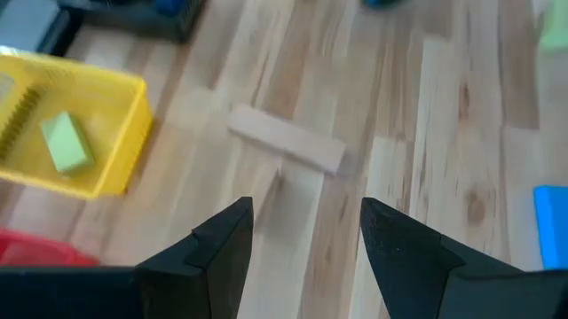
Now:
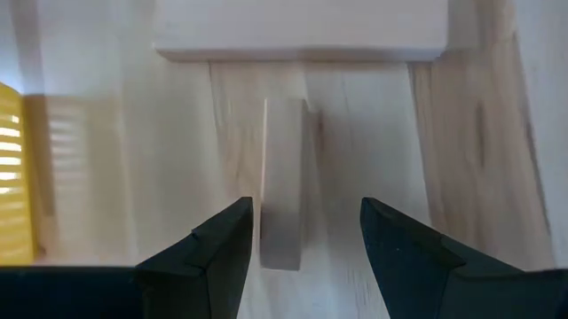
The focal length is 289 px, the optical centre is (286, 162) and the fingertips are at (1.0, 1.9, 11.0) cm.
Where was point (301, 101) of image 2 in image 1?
[276, 169]
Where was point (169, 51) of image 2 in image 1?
[231, 129]
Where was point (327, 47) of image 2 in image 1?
[295, 153]
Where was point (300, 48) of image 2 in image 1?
[283, 147]
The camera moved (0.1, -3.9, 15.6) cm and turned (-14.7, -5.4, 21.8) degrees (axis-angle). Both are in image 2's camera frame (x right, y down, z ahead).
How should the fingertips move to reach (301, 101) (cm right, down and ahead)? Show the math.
Same point in image 1: (276, 169)
Lens distortion: small
Without the rotation = (276, 169) rotated by (14.7, 5.4, -21.8) degrees = (292, 93)
Shift in x = 292 − 301 = -9 px, too small to triangulate
Depth by eye ≈ 11.4 cm
Right of the camera = (x − centre x) × depth / focal length = (301 − 286) × 11.4 / 289 = 0.6 cm
Down from the camera = (y − centre y) × depth / focal length = (101 − 162) × 11.4 / 289 = -2.4 cm
Offset = (right, down, depth) − fingertips = (0.6, -2.4, 11.4) − (1.0, 1.9, 11.0) = (-0.4, -4.3, 0.4) cm
Would closing now pinch that exact spot? no
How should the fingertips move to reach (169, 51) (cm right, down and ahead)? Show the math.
Same point in image 1: (231, 129)
Lens distortion: small
Without the rotation = (231, 129) rotated by (14.7, 5.4, -21.8) degrees = (233, 72)
Shift in x = 233 − 169 = 64 px
Pixels from centre = 233 − 286 = -53 px
Depth = (focal length × move right − pixels from centre × move ahead) / shift = (289 × 0.1 − (-53) × 15.6) / 64 = (28.9 − (-826.8)) / 64 = 855.7 / 64 = 13.4 cm
Right of the camera = (x − centre x) × depth / focal length = (169 − 286) × 13.4 / 289 = -5.4 cm
Down from the camera = (y − centre y) × depth / focal length = (51 − 162) × 13.4 / 289 = -5.1 cm
Offset = (right, down, depth) − fingertips = (-5.4, -5.1, 13.4) − (1.0, 1.9, 11.0) = (-6.4, -7.0, 2.4) cm
Would closing now pinch that exact spot? no
